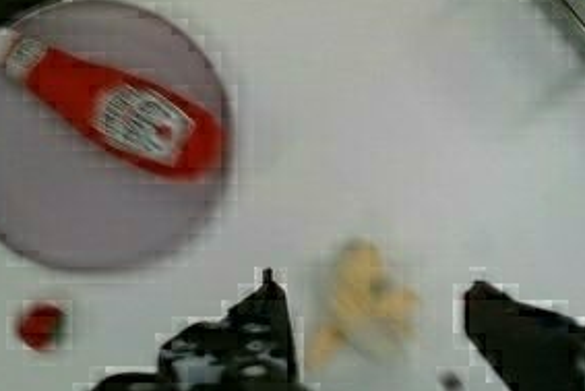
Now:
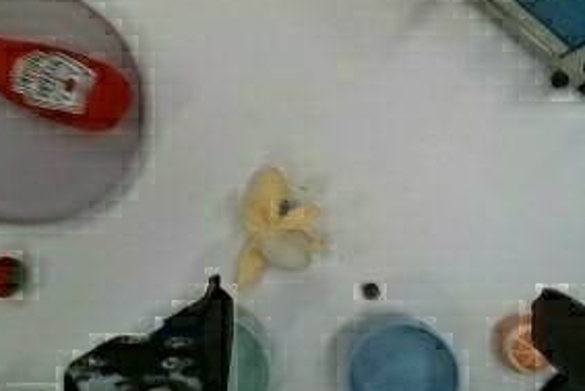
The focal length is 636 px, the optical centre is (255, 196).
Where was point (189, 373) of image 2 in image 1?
on the gripper
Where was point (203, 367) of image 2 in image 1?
on the gripper
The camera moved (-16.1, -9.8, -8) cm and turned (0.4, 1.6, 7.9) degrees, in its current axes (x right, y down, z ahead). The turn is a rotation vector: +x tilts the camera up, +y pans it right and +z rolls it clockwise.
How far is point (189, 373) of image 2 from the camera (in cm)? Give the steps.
Match in image 1: it moves with the camera, so can't triangulate
Depth by eye: about 11.2 cm
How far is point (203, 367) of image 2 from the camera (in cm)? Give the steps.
Match in image 1: it moves with the camera, so can't triangulate
Depth by eye: about 11.5 cm
